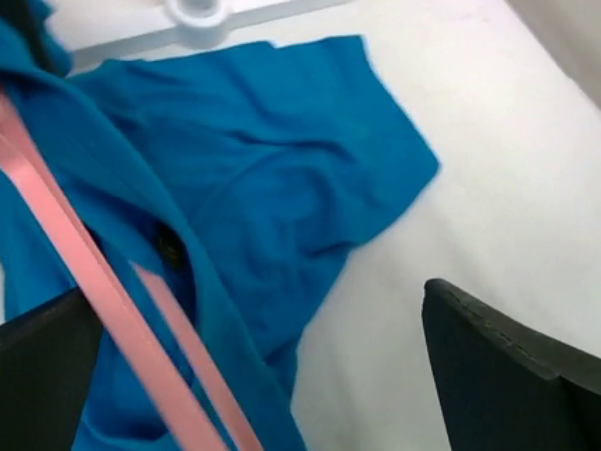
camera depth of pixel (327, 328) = 0.40 metres
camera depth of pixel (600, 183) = 0.53 metres
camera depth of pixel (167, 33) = 0.48 metres
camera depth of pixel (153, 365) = 0.13 metres
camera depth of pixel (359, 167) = 0.44 metres
